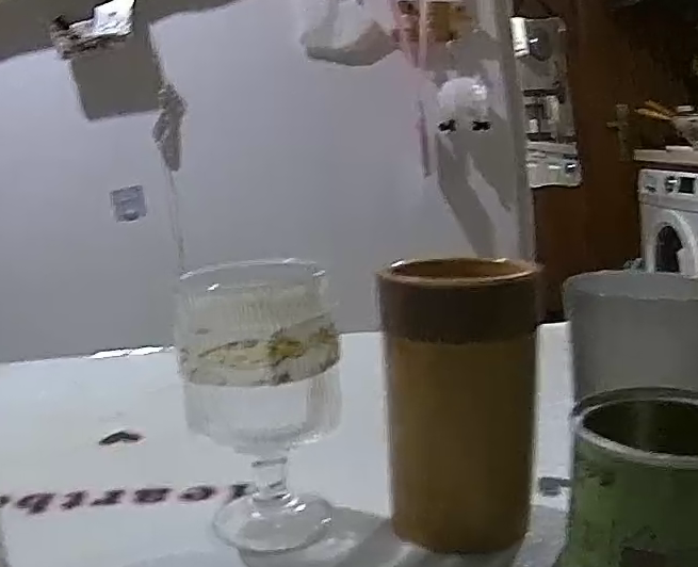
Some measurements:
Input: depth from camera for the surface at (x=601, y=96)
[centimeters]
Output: Approximately 333.2 cm.
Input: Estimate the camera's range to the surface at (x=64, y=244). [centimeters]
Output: It's 130.6 cm away.
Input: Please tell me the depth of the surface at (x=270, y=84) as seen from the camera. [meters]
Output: The surface at (x=270, y=84) sits about 1.281 m away.
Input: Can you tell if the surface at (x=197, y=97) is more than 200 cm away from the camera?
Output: nope
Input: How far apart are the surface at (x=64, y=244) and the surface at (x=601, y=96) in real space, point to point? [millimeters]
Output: 2702 mm
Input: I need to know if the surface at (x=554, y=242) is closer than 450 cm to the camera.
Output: yep
